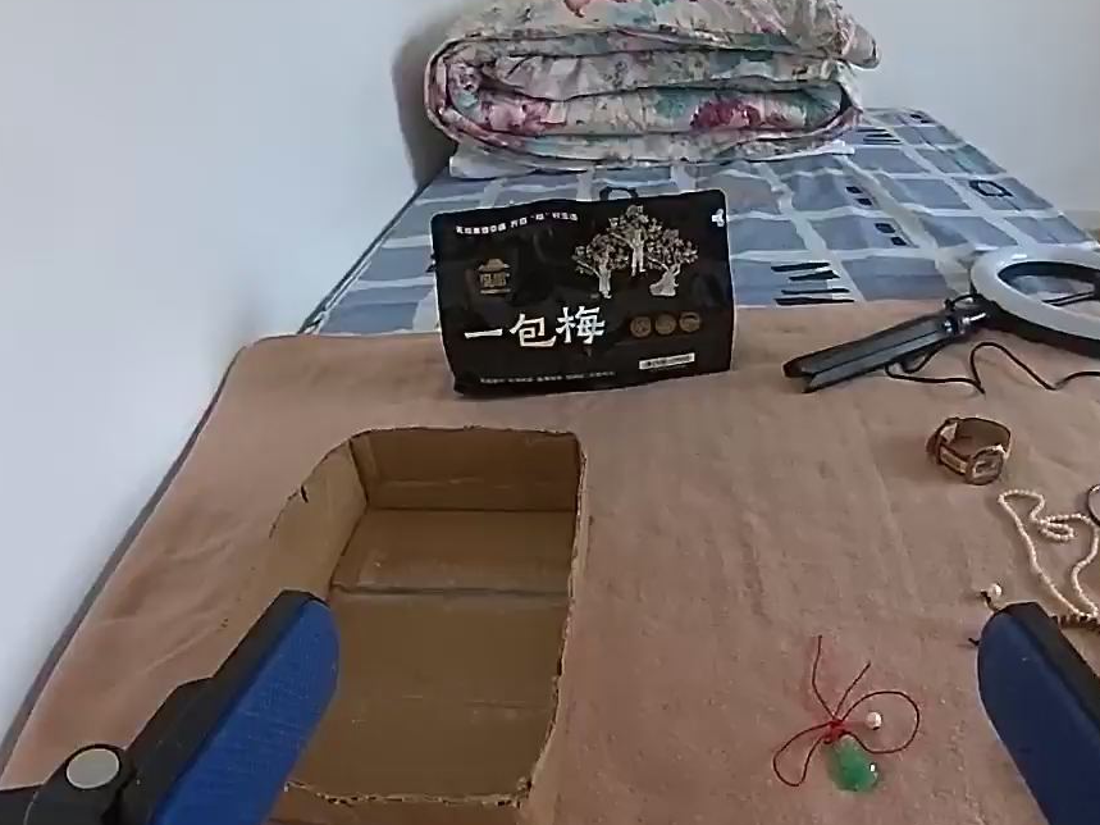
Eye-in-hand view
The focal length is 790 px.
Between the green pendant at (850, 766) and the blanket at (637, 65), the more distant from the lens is the blanket.
